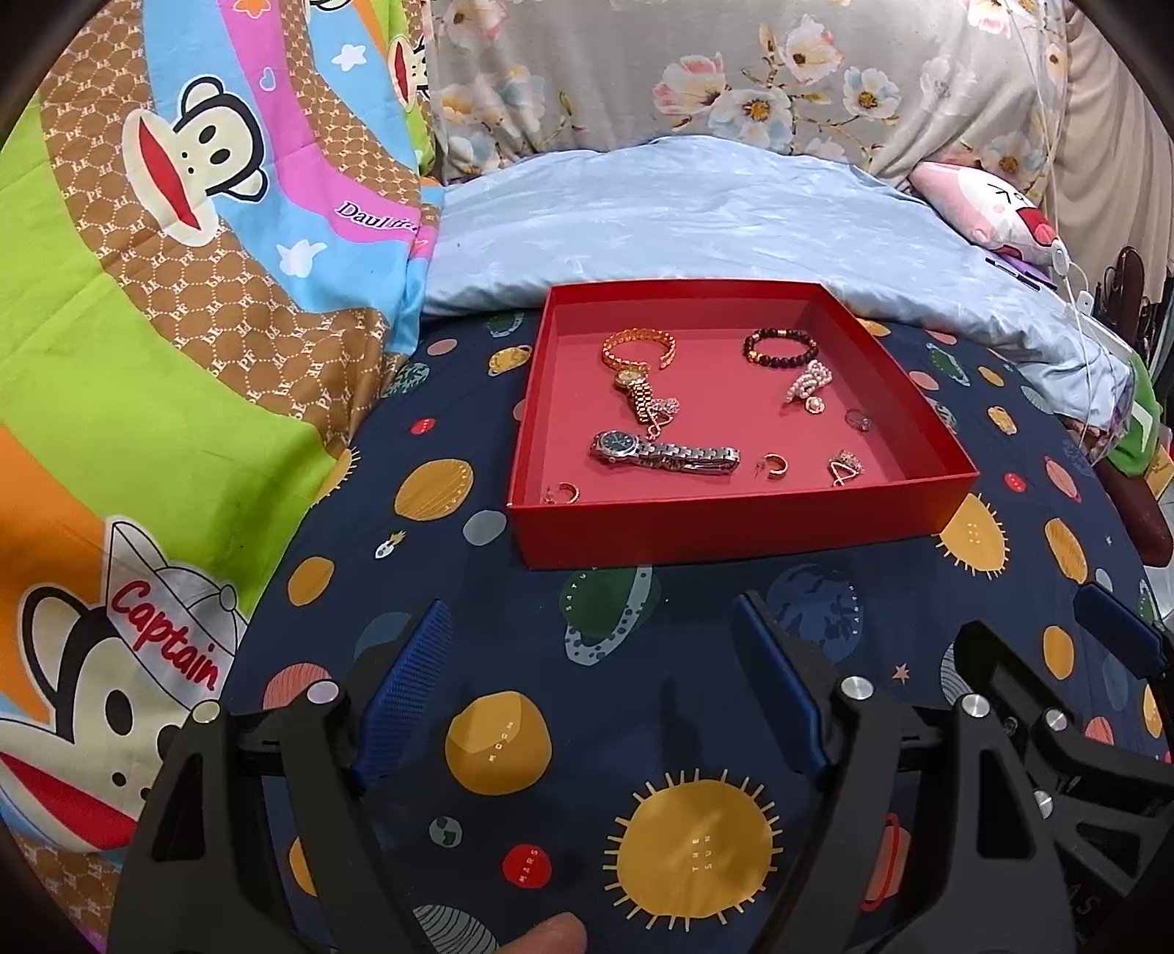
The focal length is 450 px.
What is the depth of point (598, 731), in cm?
16.3
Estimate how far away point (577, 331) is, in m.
0.373
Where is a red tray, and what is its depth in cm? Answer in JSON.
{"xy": [633, 514], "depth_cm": 18.6}
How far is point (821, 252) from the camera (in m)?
0.438
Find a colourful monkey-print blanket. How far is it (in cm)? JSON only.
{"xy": [279, 299], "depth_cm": 31.3}
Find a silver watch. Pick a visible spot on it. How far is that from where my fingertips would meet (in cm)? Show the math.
Where the fingertips would meet: at (586, 594), depth ≈ 13.1 cm
Silver watch: at (613, 445), depth ≈ 26.4 cm
Forward = object depth - fingertip depth = 26.4 - 13.1 = 13.3 cm
Right of the fingertips ≈ 1.6 cm
Down from the fingertips ≈ -5.3 cm
Straight-line distance = √(forward² + right² + down²) = √(13.3² + 1.6² + (-5.3)²) = 14.4 cm
